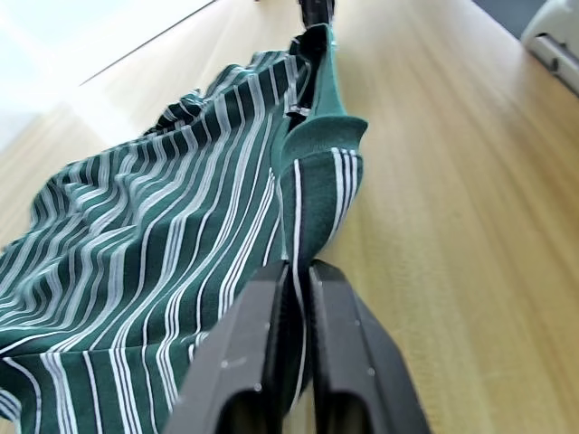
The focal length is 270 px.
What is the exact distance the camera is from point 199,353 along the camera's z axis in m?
0.06

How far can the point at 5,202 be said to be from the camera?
428 mm

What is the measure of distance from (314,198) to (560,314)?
0.09m

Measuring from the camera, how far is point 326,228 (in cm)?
9.4

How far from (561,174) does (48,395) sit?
25.7 cm

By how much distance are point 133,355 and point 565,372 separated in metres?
0.17

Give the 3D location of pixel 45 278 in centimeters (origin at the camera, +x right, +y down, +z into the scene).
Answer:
(-18.3, 3.2, 20.0)

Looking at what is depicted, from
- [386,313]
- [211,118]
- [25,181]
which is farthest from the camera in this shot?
[25,181]

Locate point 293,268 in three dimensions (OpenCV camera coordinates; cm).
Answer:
(0.0, 1.1, 8.9)

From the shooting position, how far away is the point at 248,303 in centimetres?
7.0

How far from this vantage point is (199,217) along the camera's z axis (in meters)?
0.17

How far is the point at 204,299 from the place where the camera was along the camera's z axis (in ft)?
0.43

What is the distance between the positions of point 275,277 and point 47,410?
142mm

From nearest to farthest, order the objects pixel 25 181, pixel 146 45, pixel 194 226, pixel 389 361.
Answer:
pixel 389 361 → pixel 194 226 → pixel 25 181 → pixel 146 45

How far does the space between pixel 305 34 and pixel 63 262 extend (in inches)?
9.51

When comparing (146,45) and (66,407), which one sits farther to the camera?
(146,45)

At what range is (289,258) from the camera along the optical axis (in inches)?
3.59

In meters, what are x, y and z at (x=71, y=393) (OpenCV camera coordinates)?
(-0.104, 0.074, 0.127)

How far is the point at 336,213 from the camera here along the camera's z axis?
0.308ft

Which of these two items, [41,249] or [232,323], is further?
[41,249]

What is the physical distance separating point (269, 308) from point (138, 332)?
0.331ft

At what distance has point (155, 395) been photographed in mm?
115

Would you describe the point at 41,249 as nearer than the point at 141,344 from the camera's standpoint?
No
